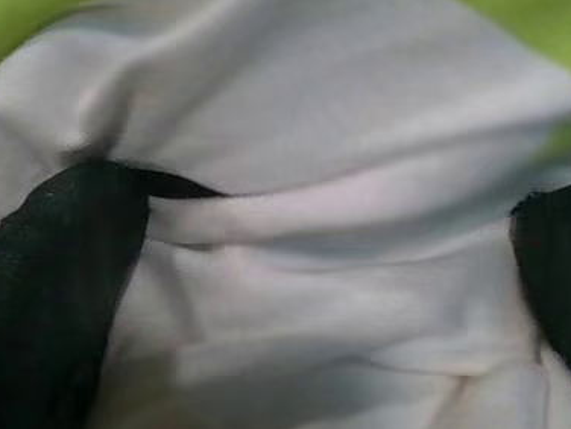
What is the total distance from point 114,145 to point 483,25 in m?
0.053

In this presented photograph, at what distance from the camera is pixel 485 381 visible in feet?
0.293

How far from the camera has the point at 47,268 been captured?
7.1 centimetres

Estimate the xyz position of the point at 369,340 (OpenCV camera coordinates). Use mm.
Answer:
(12, 18, 90)

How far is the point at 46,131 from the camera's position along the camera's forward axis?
0.087 meters

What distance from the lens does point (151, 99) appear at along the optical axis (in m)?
0.083

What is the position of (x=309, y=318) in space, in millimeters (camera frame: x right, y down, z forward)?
(3, 15, 90)

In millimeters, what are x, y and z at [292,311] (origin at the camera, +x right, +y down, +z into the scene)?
(1, 14, 90)

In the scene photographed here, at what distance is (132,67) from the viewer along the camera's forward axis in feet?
0.261

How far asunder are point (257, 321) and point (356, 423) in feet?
0.066

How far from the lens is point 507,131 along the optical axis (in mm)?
80

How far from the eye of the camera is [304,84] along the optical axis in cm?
8.0

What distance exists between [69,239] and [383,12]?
4.8cm

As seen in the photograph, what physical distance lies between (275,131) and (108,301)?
0.109 ft

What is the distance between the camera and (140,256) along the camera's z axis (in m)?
0.096

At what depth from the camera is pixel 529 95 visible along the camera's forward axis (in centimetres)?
7.8
